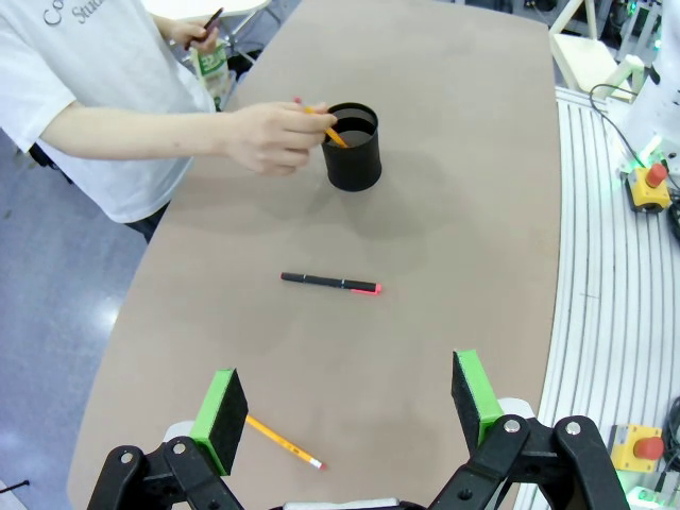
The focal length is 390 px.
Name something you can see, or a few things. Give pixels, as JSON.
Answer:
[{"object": "black mesh pen holder", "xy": [351, 149]}]

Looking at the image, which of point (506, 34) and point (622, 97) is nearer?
point (506, 34)

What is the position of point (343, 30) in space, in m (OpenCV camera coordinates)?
(0.005, -0.503, 0.731)

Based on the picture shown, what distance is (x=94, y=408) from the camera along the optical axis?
47.4 centimetres

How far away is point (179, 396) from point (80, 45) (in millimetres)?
556

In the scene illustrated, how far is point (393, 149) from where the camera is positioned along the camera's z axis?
581mm

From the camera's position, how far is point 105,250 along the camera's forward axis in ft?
5.795

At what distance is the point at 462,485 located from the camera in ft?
0.245

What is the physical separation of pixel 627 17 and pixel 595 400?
8.591 feet

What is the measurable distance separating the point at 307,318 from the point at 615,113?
858 mm

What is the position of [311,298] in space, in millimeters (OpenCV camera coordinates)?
(-39, 45, 501)

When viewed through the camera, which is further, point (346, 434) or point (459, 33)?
point (459, 33)

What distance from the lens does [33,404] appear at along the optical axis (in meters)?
1.468

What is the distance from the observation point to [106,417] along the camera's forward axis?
46.6cm

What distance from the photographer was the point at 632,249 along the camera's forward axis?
1.955 ft

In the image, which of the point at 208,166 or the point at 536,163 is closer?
the point at 536,163

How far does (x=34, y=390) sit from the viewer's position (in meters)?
1.497

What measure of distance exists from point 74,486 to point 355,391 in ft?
1.554
